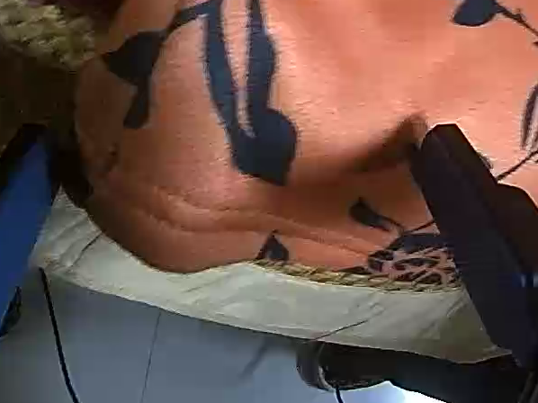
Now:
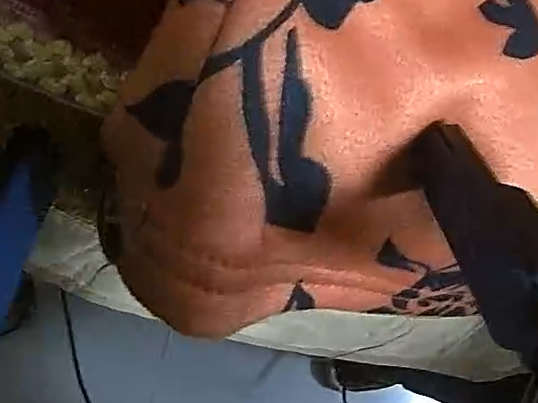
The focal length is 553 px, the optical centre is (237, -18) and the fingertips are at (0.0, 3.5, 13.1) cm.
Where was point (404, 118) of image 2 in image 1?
[362, 75]
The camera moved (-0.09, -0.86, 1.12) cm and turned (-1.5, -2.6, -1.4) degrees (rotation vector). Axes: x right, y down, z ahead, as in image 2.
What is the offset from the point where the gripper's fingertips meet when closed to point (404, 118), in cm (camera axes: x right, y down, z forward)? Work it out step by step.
Same point in image 1: (362, 75)
Lens distortion: too large to triangulate
Depth by eye ~ 9.8 cm
Right of the camera ~ 3.1 cm
Down from the camera ~ 2.6 cm
From the fingertips = (right, down, depth) - fingertips = (3.1, 2.6, 9.8) - (0.0, 3.5, 13.1) = (3.1, -0.9, -3.3) cm
If I closed now, would that point be between the fingertips? maybe
